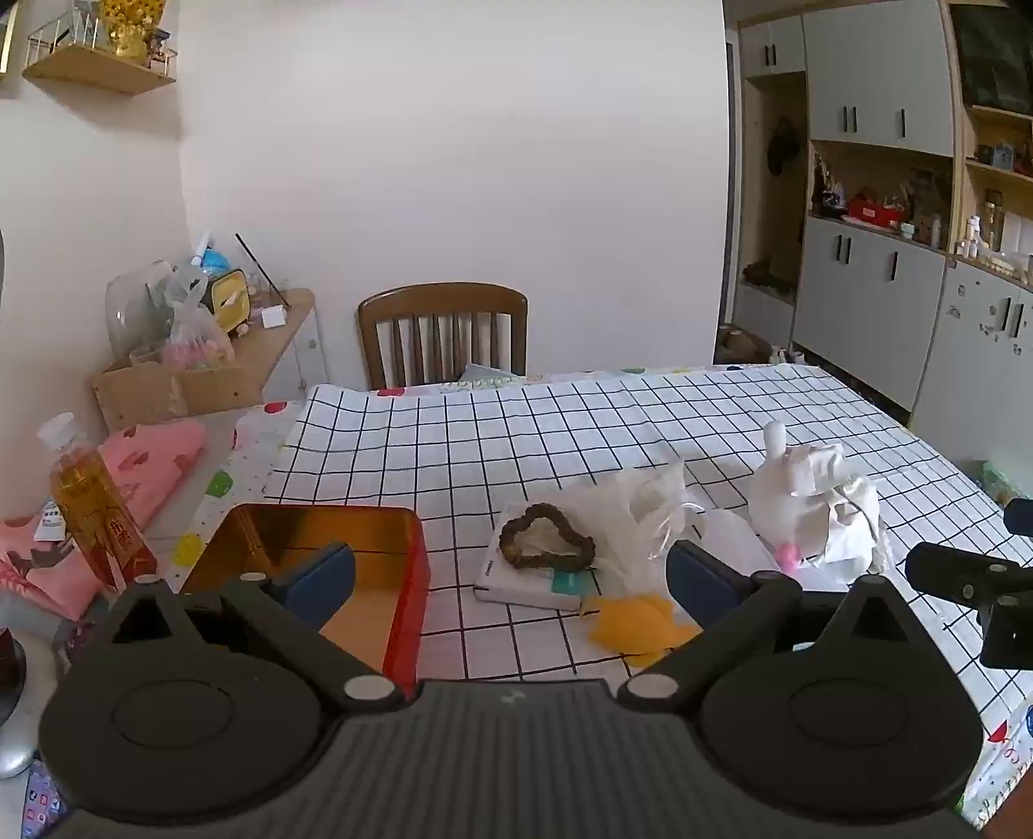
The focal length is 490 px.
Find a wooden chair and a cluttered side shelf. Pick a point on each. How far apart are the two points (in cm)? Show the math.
Wooden chair: at (443, 332), depth ≈ 135.0 cm
Cluttered side shelf: at (193, 336), depth ≈ 73.4 cm
Gap across the image ≈ 40.1 cm
Depth gap = 135.0 - 73.4 = 61.6 cm
Straight-line distance = √(gap across the image² + depth gap²) = √(40.1² + 61.6²) = 73.5 cm
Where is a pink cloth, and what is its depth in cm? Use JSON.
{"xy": [154, 465], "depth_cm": 53.0}
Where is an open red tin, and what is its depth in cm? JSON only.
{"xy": [406, 619], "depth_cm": 31.1}
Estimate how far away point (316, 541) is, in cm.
41.8
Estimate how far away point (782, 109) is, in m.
2.382
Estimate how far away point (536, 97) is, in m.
1.117
